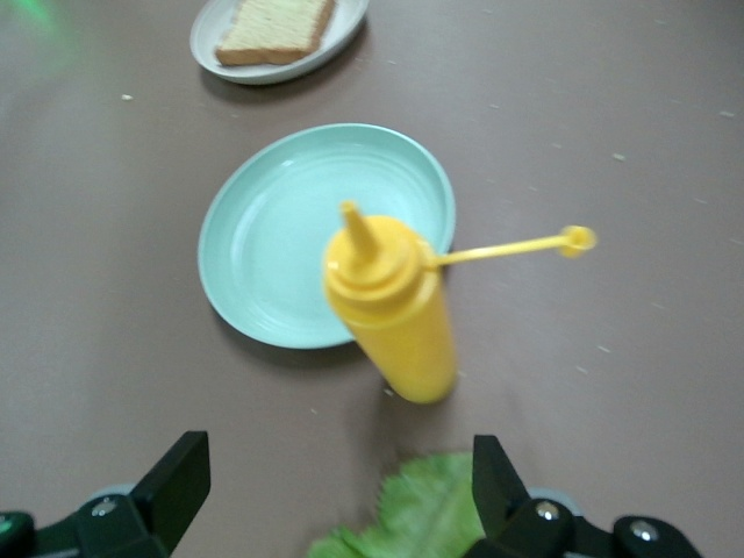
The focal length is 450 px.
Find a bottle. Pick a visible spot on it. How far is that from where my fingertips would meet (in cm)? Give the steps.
Where the fingertips would meet: pixel (345, 444), depth ≈ 16.4 cm
Bottle: pixel (384, 290), depth ≈ 16.3 cm
Forward = object depth - fingertip depth = 16.3 - 16.4 = -0.1 cm
Right of the fingertips ≈ 1.4 cm
Down from the fingertips ≈ -5.6 cm
Straight-line distance = sqrt(forward^2 + right^2 + down^2) = sqrt((-0.1)^2 + 1.4^2 + (-5.6)^2) = 5.8 cm
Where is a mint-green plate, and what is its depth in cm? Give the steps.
Position in the image: (272, 220)
Edge pixels: (224, 319), (415, 142)
Size in pixels = sqrt((415 - 224)^2 + (319 - 142)^2) = 260 px
Actual size ≈ 19.8 cm
Depth = focal length * actual size / size in pixels = 450 * 19.8 / 260 = 34.3 cm
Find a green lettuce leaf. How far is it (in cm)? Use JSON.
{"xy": [427, 516], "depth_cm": 25.1}
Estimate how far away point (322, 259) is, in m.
0.35
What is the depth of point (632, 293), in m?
0.29
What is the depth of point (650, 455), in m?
0.25
